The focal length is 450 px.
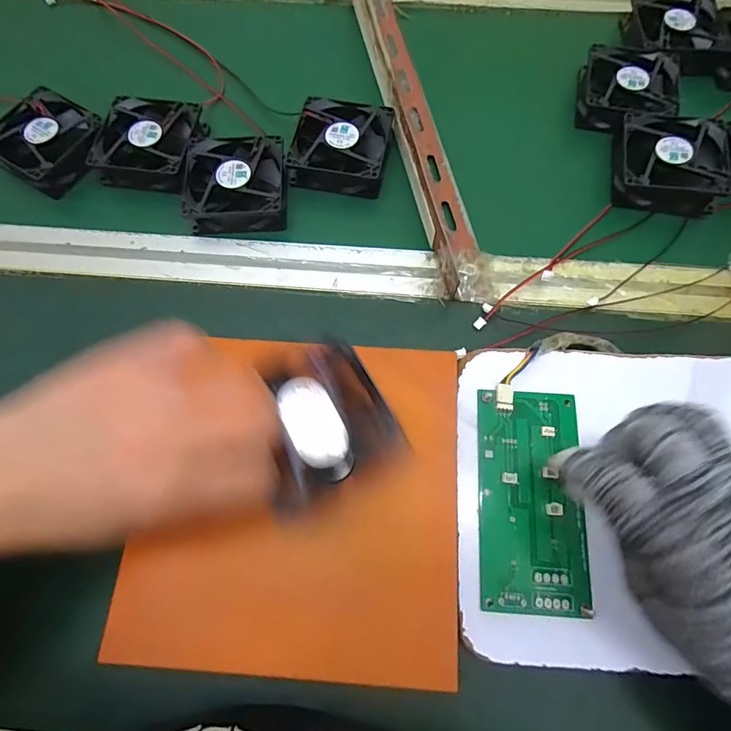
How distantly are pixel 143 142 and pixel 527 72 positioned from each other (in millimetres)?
404

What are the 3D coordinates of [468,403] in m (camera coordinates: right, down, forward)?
(0.070, 0.026, 0.305)

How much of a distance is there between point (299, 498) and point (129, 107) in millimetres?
380

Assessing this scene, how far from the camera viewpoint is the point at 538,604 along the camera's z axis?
10.37 inches

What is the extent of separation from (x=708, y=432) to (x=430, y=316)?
0.192m

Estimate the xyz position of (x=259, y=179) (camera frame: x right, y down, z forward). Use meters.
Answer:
(-0.089, -0.155, 0.373)

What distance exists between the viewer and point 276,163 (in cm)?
38.0

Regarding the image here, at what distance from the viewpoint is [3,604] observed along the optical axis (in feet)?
0.986

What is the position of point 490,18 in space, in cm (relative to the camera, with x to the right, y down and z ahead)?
(13.2, -36.6, 47.2)

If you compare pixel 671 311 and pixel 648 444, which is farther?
pixel 671 311

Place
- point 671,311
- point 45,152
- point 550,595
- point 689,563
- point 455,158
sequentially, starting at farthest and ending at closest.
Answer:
point 455,158
point 45,152
point 671,311
point 550,595
point 689,563

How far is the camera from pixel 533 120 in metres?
0.504

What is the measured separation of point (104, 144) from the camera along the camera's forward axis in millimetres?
382

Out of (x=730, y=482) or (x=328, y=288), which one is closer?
(x=730, y=482)

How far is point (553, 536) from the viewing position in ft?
0.900

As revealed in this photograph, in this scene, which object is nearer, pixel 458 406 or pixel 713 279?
pixel 458 406

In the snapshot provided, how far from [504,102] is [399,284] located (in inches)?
12.00

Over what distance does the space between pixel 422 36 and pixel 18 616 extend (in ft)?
2.030

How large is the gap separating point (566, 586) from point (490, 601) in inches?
1.82

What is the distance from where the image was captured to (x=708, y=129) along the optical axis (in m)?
0.373

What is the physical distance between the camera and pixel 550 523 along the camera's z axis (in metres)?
0.276

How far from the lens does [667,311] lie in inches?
13.50

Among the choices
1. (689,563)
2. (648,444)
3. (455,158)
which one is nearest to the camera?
(689,563)
